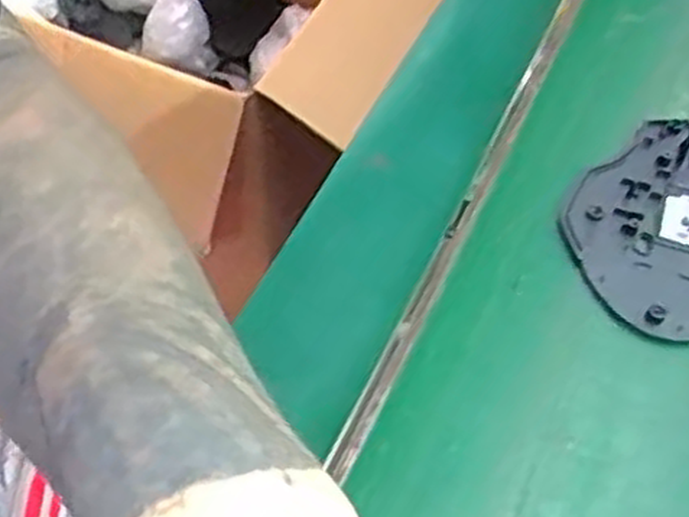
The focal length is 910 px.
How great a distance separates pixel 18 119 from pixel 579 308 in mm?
198

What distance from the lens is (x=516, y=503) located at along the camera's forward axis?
0.277 meters

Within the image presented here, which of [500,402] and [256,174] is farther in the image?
[256,174]

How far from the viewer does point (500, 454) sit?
0.942 ft

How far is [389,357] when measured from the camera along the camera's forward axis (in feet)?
1.038

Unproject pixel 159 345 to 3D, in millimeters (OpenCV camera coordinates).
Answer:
(-43, 20, 214)

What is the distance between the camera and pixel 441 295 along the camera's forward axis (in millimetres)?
330

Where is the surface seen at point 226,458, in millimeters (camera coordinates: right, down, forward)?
(-24, 41, 187)

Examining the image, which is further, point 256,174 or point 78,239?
point 256,174

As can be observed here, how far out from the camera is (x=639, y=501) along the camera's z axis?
28.0cm

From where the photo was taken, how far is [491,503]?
278mm

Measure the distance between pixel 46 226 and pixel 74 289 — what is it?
0.027 m

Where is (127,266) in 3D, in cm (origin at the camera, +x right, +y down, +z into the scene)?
(-5.6, 0.2, 23.5)

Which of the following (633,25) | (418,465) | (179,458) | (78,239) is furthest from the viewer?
(633,25)

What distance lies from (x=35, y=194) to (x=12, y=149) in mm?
21

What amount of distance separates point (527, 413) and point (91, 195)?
0.152m

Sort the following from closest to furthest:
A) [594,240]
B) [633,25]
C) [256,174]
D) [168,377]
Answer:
[168,377] < [594,240] < [633,25] < [256,174]

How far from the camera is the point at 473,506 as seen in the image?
279 millimetres

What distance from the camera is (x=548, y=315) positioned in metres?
0.322

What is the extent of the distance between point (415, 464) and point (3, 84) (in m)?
0.174

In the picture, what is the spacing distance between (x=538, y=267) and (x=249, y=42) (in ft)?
2.258

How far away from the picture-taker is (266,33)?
0.950 meters

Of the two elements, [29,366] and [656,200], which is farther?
[656,200]
